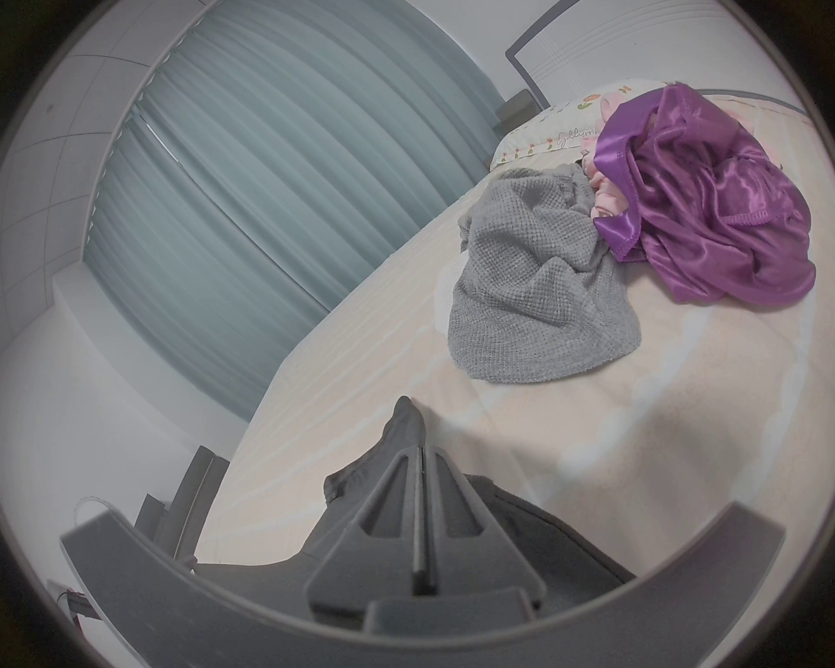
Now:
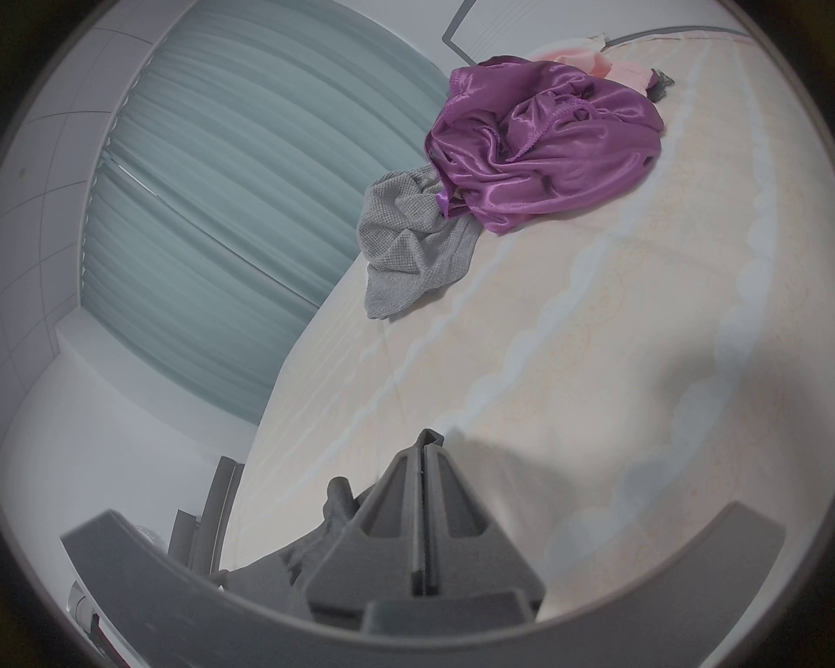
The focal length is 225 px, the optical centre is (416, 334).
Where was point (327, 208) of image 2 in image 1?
[355, 206]
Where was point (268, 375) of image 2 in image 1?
[262, 370]
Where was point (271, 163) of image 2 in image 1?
[303, 149]
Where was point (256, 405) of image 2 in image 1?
[248, 398]
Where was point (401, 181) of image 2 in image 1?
[547, 184]
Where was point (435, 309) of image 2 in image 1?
[600, 393]
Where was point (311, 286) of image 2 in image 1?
[323, 286]
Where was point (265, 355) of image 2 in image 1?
[263, 349]
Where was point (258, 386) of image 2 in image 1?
[251, 380]
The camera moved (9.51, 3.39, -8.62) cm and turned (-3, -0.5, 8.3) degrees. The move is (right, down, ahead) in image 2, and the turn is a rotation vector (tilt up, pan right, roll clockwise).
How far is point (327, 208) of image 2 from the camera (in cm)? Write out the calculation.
Same point in image 1: (355, 206)
Lens distortion: too large to triangulate
Estimated depth ≈ 119.8 cm
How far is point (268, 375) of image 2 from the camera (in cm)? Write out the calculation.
Same point in image 1: (262, 370)
Lens distortion: too large to triangulate
Estimated depth ≈ 174.5 cm
